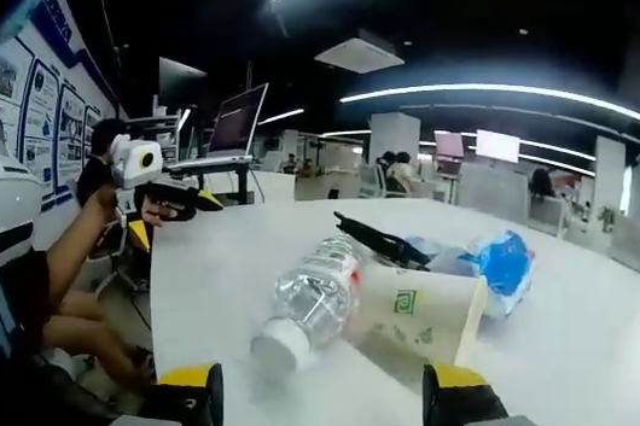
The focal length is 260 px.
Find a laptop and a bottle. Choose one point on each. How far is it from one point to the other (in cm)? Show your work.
Laptop: pixel (234, 124), depth: about 75.4 cm
Bottle: pixel (314, 303), depth: about 17.6 cm
Gap in the image plane: about 54.6 cm
Depth gap = 75.4 - 17.6 = 57.8 cm
Straight-line distance = sqrt(gap in the image plane^2 + depth gap^2) = sqrt(54.6^2 + 57.8^2) = 79.5 cm
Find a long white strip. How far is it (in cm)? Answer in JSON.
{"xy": [349, 98], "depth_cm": 444.8}
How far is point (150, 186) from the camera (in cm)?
32.8
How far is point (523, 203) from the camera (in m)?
1.124
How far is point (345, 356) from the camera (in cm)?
18.1
